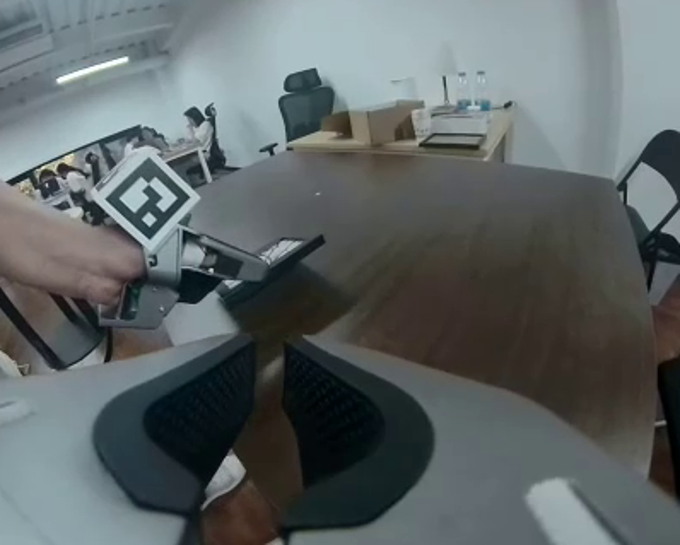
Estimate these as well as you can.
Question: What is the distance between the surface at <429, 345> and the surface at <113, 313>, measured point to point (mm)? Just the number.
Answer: 295

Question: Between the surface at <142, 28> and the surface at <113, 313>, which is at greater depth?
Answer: surface at <142, 28>

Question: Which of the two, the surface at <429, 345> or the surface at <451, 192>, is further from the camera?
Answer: surface at <451, 192>

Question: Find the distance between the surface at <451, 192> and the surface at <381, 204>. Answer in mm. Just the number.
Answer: 147

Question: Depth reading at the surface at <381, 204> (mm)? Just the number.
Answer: 509

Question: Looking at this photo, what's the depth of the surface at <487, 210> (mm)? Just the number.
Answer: 435

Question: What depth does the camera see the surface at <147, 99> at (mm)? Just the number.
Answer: 3049

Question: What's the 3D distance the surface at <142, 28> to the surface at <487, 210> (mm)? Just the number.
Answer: 4254

